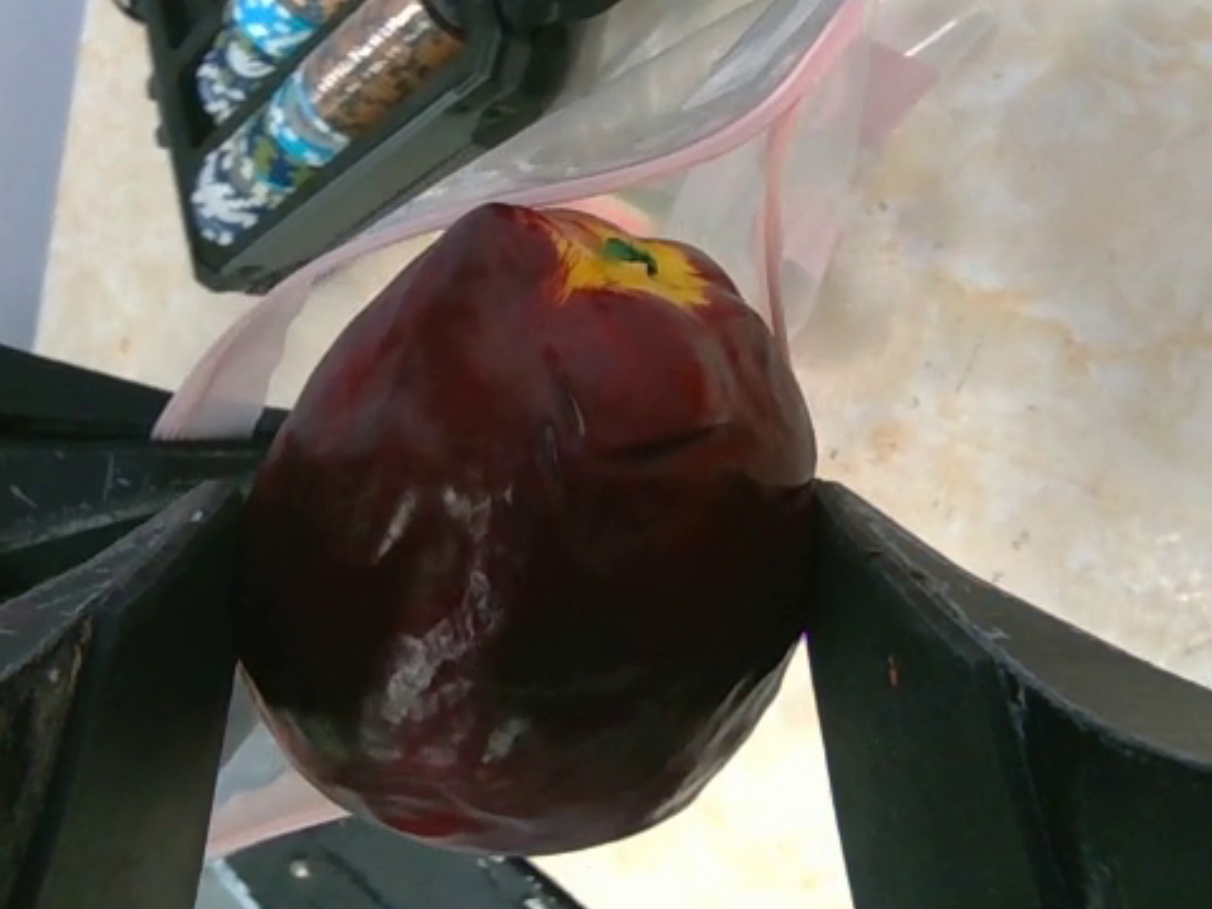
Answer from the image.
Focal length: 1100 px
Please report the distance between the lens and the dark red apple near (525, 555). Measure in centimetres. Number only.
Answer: 11.3
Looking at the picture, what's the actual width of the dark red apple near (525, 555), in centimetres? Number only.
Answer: 6.7
